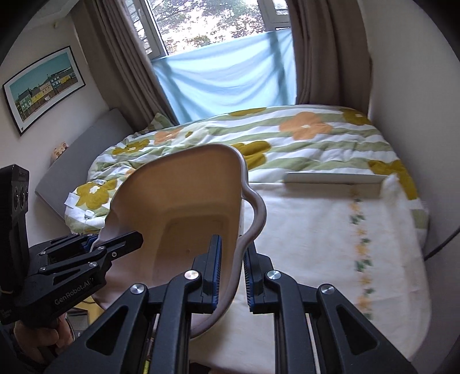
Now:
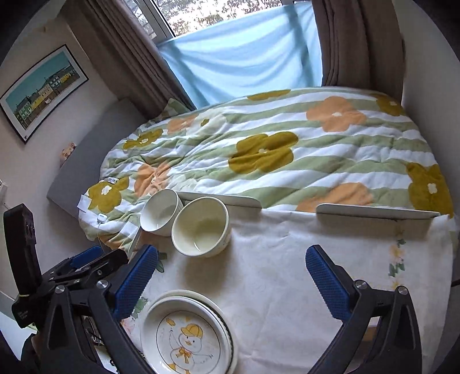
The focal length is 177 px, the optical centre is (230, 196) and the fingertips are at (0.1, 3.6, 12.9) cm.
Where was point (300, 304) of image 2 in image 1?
[278, 248]
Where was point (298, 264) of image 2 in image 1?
[272, 218]
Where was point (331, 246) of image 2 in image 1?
[297, 204]
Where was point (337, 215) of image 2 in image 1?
[301, 183]
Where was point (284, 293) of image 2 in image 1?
[263, 240]
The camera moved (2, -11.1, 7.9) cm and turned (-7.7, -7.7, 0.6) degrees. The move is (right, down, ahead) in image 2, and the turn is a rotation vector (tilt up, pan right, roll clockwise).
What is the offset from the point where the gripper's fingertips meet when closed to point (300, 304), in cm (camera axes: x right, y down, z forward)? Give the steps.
Same point in image 1: (278, 248)
Lens distortion: too large to triangulate
Depth by eye: about 21.3 cm
Right of the camera: about 10.5 cm
Down from the camera: about 16.2 cm
Offset = (right, down, depth) - fingertips = (10.5, 16.2, 21.3) - (0.1, 3.6, 12.9) = (10.4, 12.6, 8.4) cm
Is that point where the fingertips would close? no
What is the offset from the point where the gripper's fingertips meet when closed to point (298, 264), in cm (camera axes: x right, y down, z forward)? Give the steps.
Same point in image 1: (272, 218)
Lens distortion: too large to triangulate
Depth by eye: about 25.1 cm
Right of the camera: about 10.9 cm
Down from the camera: about 10.8 cm
Offset = (right, down, depth) - fingertips = (10.9, 10.8, 25.1) - (0.1, 3.6, 12.9) = (10.8, 7.2, 12.2) cm
Is that point where the fingertips would close? no
